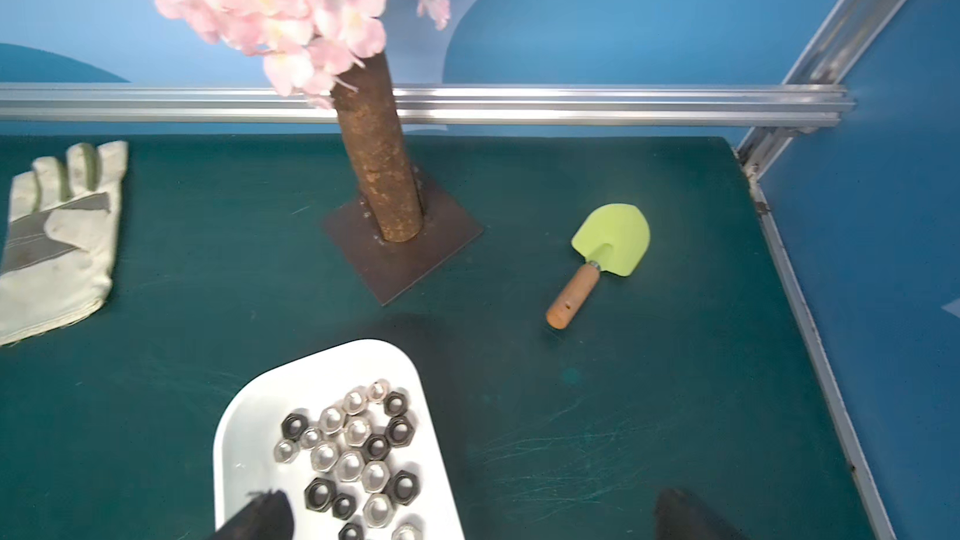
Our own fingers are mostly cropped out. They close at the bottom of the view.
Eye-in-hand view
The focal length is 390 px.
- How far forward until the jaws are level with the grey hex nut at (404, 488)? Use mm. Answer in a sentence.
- I'd say 180 millimeters.
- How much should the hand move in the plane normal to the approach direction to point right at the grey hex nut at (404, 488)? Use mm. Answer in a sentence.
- Move 53 millimeters left and 202 millimeters down.
